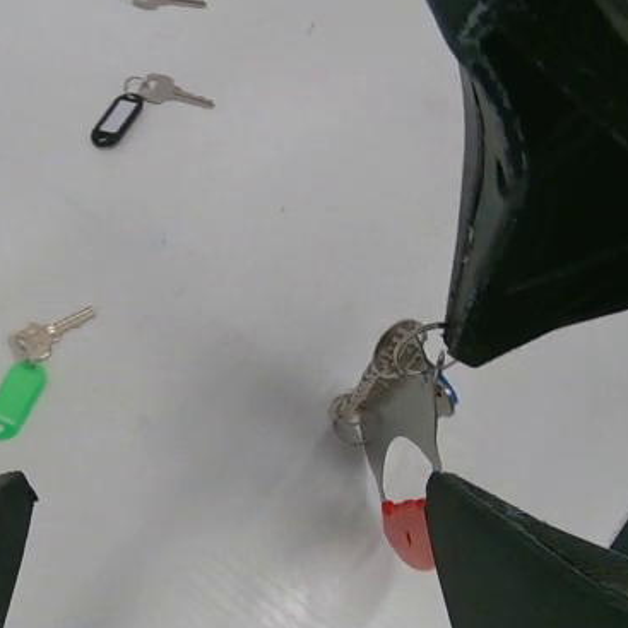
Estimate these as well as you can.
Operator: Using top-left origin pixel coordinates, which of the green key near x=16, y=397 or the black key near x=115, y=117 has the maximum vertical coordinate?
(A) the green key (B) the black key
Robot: (A) the green key
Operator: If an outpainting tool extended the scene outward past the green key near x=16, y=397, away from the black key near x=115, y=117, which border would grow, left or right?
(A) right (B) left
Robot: (B) left
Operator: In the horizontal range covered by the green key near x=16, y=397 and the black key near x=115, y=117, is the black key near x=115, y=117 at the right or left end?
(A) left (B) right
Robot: (B) right
